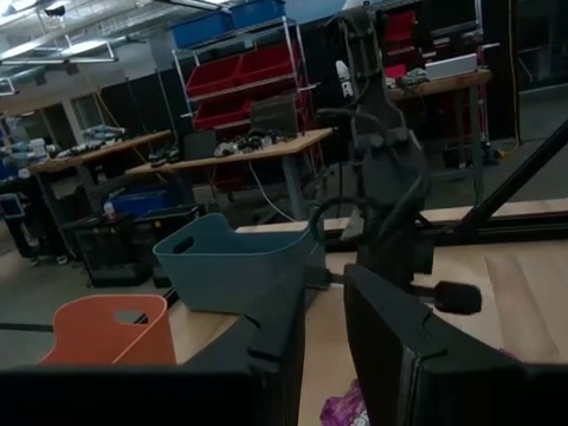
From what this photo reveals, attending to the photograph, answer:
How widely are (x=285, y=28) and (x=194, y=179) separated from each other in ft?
5.283

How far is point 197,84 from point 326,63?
4.015ft

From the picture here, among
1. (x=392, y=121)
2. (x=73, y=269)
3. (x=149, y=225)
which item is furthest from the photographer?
(x=73, y=269)

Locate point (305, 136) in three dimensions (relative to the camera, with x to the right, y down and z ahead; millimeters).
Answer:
(166, -583, 2939)

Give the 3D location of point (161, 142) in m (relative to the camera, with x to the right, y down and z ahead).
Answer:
(-1.201, -0.689, 3.753)

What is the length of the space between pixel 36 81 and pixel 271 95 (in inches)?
145.47

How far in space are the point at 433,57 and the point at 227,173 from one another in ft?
6.340

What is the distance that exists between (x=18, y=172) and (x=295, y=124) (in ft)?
8.438

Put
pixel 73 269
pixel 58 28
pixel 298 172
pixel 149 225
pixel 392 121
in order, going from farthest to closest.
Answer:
pixel 58 28 > pixel 73 269 > pixel 298 172 > pixel 149 225 > pixel 392 121

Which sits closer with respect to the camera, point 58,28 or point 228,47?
point 228,47

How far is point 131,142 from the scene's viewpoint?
3.430 metres

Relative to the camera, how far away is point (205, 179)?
3723mm

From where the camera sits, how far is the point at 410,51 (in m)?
3.137

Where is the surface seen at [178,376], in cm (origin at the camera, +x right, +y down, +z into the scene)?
(-1.0, 1.5, 3.5)

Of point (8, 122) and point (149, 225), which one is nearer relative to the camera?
point (149, 225)

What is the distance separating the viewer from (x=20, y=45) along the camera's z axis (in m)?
4.965

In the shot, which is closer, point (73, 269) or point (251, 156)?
point (251, 156)

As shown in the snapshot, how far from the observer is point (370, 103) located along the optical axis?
0.468m

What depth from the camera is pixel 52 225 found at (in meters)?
3.586

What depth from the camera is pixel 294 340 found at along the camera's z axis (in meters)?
0.070

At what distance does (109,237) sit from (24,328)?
817 mm

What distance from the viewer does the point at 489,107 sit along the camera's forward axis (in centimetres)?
361.8

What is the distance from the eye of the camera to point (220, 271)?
1.913 feet
